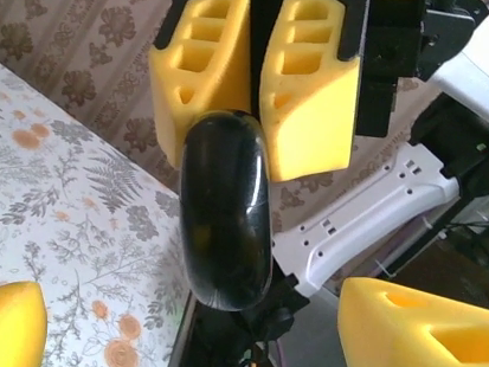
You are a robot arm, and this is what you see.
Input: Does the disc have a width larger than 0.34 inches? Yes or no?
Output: Yes
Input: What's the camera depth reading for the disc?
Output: Roughly 3.9 inches
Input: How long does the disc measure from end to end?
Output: Roughly 1.8 inches
